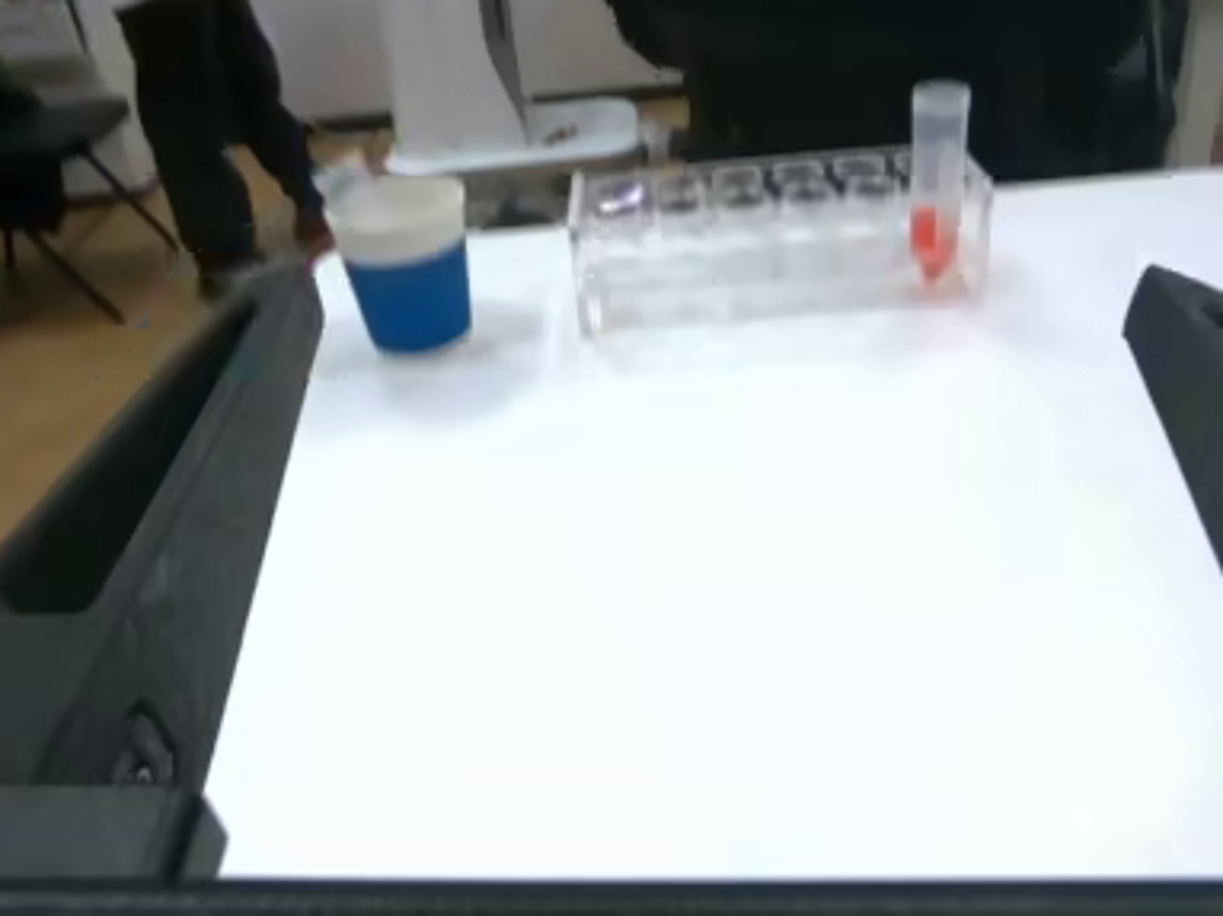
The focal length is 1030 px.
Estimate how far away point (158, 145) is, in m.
2.25
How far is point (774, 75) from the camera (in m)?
1.16
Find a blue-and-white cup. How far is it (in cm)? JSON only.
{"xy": [400, 228], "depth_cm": 54.0}
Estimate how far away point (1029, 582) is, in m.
0.40
